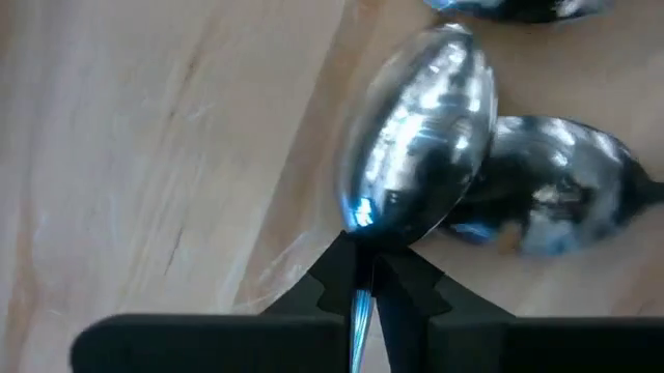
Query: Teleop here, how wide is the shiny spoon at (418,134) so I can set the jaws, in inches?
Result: approximately 1.4 inches
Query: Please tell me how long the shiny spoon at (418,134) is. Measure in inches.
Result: approximately 2.2 inches
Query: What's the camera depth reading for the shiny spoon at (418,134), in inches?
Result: approximately 3.2 inches
